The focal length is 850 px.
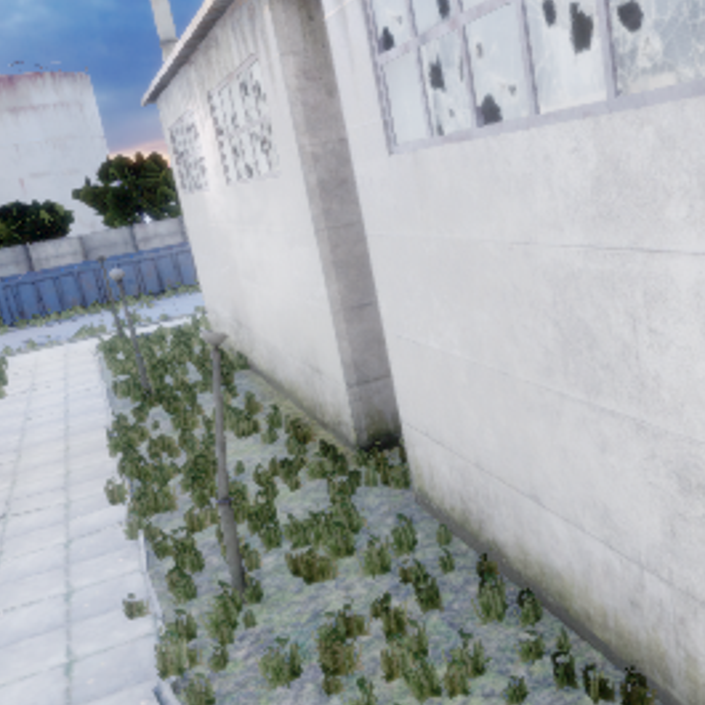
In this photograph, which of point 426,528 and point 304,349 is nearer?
point 426,528

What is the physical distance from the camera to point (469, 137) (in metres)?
8.08

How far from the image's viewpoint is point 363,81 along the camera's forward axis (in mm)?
10259

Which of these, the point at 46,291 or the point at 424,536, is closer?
the point at 424,536

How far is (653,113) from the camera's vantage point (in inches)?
211

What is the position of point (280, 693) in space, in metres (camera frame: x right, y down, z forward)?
(-0.66, 3.37, 8.46)

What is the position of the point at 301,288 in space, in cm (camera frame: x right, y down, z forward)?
(-83, -116, 1584)

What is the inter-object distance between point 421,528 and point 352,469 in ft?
9.89

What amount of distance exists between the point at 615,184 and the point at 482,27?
20.8ft

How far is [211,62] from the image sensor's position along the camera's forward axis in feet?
60.9

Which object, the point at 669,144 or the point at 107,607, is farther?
the point at 107,607

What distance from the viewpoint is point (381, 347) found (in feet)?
48.1

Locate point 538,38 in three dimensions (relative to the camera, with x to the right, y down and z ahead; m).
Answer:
(2.64, -4.36, 11.70)

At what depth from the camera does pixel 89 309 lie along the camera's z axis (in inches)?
1732

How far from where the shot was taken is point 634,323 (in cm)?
610

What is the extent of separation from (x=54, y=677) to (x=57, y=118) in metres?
76.5

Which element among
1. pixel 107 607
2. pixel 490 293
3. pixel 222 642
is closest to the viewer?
pixel 490 293

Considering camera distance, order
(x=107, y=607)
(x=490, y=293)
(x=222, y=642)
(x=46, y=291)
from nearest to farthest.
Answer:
1. (x=490, y=293)
2. (x=222, y=642)
3. (x=107, y=607)
4. (x=46, y=291)

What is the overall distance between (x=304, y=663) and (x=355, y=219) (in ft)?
25.0

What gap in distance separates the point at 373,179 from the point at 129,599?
6221mm

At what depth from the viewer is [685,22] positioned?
487 inches

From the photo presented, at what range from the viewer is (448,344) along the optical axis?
381 inches

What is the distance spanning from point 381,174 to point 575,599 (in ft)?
17.9
